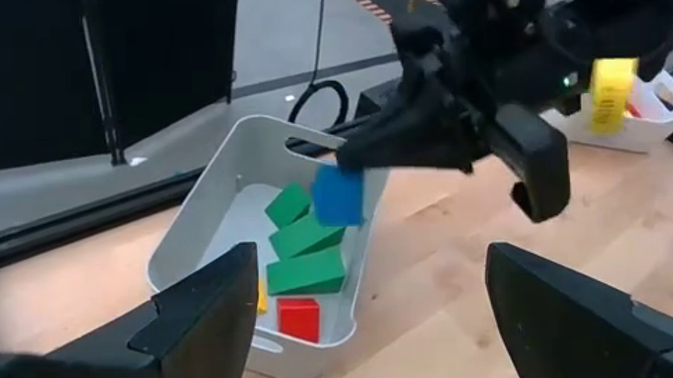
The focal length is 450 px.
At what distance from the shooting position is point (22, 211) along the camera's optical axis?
1.342 meters

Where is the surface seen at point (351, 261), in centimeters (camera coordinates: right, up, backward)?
(1.3, -6.5, -40.2)

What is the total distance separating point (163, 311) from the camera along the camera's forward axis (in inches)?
2.80

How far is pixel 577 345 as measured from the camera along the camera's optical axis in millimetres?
73

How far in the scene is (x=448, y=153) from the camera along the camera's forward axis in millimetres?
273

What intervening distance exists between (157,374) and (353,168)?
0.229 metres

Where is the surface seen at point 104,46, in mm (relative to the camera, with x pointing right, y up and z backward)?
(-668, 410, -1280)

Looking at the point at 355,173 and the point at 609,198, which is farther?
the point at 609,198

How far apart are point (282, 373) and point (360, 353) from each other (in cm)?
7.0

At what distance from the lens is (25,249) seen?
0.343 meters

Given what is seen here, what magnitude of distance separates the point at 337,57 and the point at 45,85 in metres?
1.459

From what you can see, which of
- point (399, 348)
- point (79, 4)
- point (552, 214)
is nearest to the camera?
point (552, 214)

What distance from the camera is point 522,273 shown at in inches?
3.51

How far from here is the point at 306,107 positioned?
1863 mm

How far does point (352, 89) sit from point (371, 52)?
1.361ft

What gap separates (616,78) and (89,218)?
1.289 feet

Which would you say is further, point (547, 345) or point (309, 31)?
point (309, 31)

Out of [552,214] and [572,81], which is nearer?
[552,214]

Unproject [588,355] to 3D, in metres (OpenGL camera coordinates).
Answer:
(0.039, -0.026, -0.070)

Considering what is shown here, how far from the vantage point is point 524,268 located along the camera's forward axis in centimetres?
8.9

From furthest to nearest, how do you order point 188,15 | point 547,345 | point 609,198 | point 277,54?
point 277,54 > point 188,15 > point 609,198 > point 547,345

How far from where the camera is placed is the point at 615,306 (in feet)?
0.236

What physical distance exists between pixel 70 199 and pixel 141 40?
548 mm
